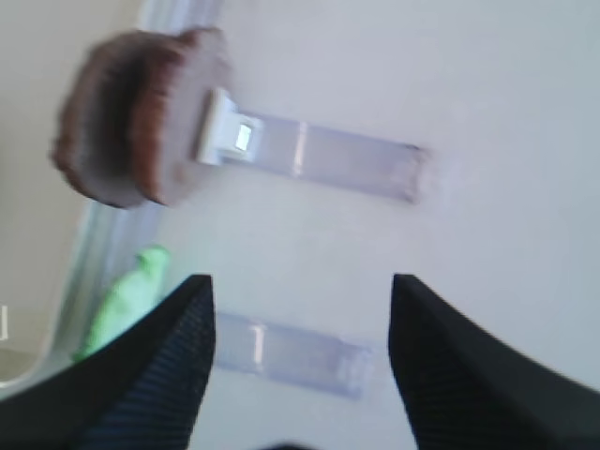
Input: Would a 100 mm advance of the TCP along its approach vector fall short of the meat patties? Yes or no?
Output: No.
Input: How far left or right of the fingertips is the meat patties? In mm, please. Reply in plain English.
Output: 69 mm to the left to line up with the meat patties.
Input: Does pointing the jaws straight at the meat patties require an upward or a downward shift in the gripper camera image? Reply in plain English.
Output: Up.
